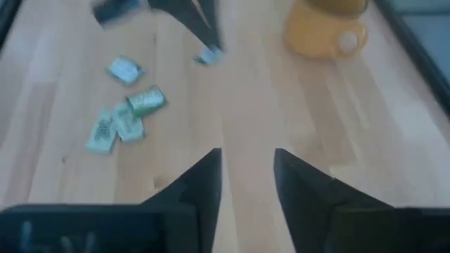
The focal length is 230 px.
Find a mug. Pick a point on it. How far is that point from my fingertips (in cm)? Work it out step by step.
Where the fingertips would meet: pixel (246, 165), depth ≈ 10.9 cm
Mug: pixel (318, 27), depth ≈ 34.6 cm
Ahead = object depth - fingertip depth = 34.6 - 10.9 = 23.7 cm
Right of the fingertips ≈ 13.3 cm
Down from the fingertips ≈ -16.9 cm
Straight-line distance = √(ahead² + right² + down²) = √(23.7² + 13.3² + (-16.9)²) = 32.0 cm
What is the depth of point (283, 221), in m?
0.275
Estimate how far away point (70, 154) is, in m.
0.282
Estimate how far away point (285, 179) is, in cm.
8.9
